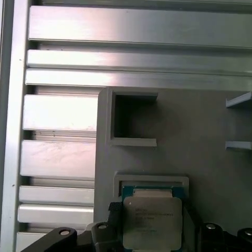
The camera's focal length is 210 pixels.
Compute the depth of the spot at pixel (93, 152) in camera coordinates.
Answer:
18.2 centimeters
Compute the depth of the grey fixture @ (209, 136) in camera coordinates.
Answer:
16.9 centimeters
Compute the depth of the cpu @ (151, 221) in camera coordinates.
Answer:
14.4 centimeters
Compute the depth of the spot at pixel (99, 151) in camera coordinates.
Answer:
17.4 centimeters
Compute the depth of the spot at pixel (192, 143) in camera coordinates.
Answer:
17.0 centimeters
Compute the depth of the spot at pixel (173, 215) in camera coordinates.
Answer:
14.3 centimeters
